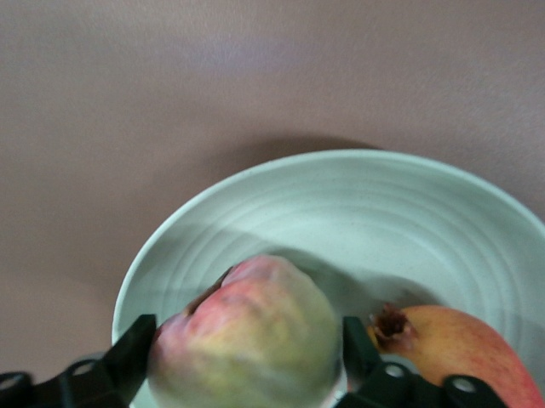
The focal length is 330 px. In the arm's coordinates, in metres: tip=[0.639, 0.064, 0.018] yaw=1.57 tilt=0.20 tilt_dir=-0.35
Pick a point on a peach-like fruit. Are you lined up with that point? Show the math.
Peach-like fruit: pixel (252, 336)
Spot straight below the gripper: (257, 300)
Gap right in the picture: about 0.006 m
Gap up in the picture: about 0.026 m, after correcting for the viewing angle (in raw pixels, the point is below the landing spot)
Picture right, in the arm's axes = (cos(yaw), sin(yaw)) = (cos(1.57), sin(1.57)) = (0.001, 1.000)
Picture up, in the arm's axes = (-sin(yaw), cos(yaw)) = (-1.000, 0.001)
Move = gap right * picture right + gap up * picture up = 0.006 * (0.001, 1.000) + 0.026 * (-1.000, 0.001) = (-0.026, 0.006) m
Target = tip + move = (0.639, 0.064) + (-0.026, 0.006) = (0.613, 0.070) m
Length of the move = sqrt((-0.026)^2 + 0.006^2) = 0.027 m
Lined up (within 0.02 m)? 0.027 >= 0.02, so no
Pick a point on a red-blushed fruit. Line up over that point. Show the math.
Red-blushed fruit: pixel (460, 344)
Spot straight below the gripper: (257, 300)
Gap right in the picture: about 0.086 m
Gap up in the picture: about 0.015 m, after correcting for the viewing angle (in raw pixels, the point is below the landing spot)
Picture right, in the arm's axes = (cos(yaw), sin(yaw)) = (cos(1.57), sin(1.57)) = (0.001, 1.000)
Picture up, in the arm's axes = (-sin(yaw), cos(yaw)) = (-1.000, 0.001)
Move = gap right * picture right + gap up * picture up = 0.086 * (0.001, 1.000) + 0.015 * (-1.000, 0.001) = (-0.015, 0.086) m
Target = tip + move = (0.639, 0.064) + (-0.015, 0.086) = (0.624, 0.150) m
Length of the move = sqrt((-0.015)^2 + 0.086^2) = 0.087 m
Lined up before the move (within 0.02 m)? 0.087 >= 0.02, so no
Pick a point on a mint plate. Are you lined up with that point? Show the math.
Mint plate: pixel (341, 213)
Spot straight below the gripper: (257, 300)
Gap right in the picture: about 0.043 m
Gap up in the picture: about 0.055 m
Picture right, in the arm's axes = (cos(yaw), sin(yaw)) = (cos(1.57), sin(1.57)) = (0.001, 1.000)
Picture up, in the arm's axes = (-sin(yaw), cos(yaw)) = (-1.000, 0.001)
Move = gap right * picture right + gap up * picture up = 0.043 * (0.001, 1.000) + 0.055 * (-1.000, 0.001) = (-0.055, 0.043) m
Target = tip + move = (0.639, 0.064) + (-0.055, 0.043) = (0.584, 0.107) m
Length of the move = sqrt((-0.055)^2 + 0.043^2) = 0.070 m
Lined up (within 0.02 m)? 0.070 >= 0.02, so no
